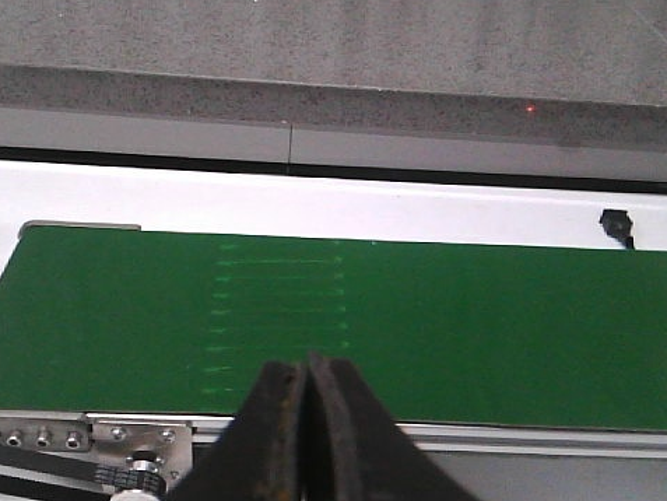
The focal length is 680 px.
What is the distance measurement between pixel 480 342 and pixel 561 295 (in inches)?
2.89

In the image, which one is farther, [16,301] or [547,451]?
[16,301]

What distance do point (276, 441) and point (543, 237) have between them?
0.56 m

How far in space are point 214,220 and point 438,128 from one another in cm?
21.6

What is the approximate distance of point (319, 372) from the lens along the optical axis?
10.7cm

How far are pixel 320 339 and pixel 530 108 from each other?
32.6 cm

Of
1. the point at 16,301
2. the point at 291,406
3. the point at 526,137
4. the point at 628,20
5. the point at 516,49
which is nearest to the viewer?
the point at 291,406

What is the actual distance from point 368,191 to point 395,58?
0.13 m

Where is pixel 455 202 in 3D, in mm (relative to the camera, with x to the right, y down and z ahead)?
(112, -44, 637)

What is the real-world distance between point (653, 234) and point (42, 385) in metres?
0.52

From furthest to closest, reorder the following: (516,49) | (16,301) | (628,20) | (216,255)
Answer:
(628,20)
(516,49)
(216,255)
(16,301)

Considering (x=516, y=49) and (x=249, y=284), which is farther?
(x=516, y=49)

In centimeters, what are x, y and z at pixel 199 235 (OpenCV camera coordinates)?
(-9.0, -1.0, 45.7)

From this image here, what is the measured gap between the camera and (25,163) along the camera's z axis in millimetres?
628

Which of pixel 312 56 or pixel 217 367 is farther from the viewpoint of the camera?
pixel 312 56

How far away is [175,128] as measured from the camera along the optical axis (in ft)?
2.03

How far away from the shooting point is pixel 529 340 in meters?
0.41

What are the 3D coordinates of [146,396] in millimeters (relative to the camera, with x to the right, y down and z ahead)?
(-97, 76, 353)

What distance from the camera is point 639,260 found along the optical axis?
476 millimetres

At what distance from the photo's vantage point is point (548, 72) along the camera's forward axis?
643 mm

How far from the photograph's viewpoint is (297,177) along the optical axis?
65.3 cm

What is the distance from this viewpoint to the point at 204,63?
600 millimetres

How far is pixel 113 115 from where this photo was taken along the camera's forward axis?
1.992 ft
